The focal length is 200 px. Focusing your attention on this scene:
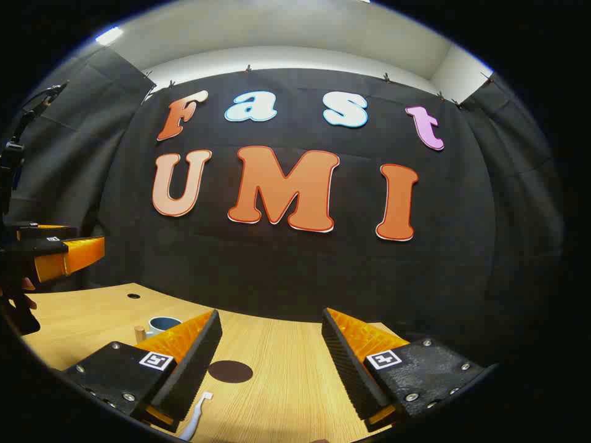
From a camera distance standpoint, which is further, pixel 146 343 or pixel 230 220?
pixel 230 220

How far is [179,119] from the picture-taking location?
0.72 metres

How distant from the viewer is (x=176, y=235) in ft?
2.25

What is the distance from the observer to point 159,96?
74.1 centimetres

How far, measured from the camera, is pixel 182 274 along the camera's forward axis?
0.68 metres

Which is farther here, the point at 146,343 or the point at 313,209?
the point at 313,209

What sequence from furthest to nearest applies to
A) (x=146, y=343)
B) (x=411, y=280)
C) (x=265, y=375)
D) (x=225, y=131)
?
(x=225, y=131) > (x=411, y=280) > (x=265, y=375) > (x=146, y=343)

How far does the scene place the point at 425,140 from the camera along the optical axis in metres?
0.65

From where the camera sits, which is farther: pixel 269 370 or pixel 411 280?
pixel 411 280

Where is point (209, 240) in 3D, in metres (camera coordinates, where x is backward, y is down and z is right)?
(-0.674, 0.081, -0.316)

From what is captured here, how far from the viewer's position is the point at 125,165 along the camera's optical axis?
2.163ft

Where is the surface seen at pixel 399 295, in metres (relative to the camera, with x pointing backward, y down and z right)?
(-0.622, 0.309, 0.404)

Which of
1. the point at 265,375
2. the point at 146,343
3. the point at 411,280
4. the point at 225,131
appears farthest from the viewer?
the point at 225,131

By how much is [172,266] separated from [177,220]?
22.1 cm

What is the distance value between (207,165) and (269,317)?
2.344 feet

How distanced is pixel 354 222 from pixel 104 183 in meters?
1.13

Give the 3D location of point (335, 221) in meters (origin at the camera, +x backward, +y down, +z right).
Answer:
(-0.639, 0.001, 0.133)

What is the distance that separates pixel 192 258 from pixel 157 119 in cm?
88.3

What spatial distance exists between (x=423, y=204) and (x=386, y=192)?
162 millimetres

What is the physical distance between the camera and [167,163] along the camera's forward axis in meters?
0.71

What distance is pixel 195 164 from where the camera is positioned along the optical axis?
0.69 meters

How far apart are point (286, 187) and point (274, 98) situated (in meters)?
0.49

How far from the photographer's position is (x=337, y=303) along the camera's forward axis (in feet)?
2.11
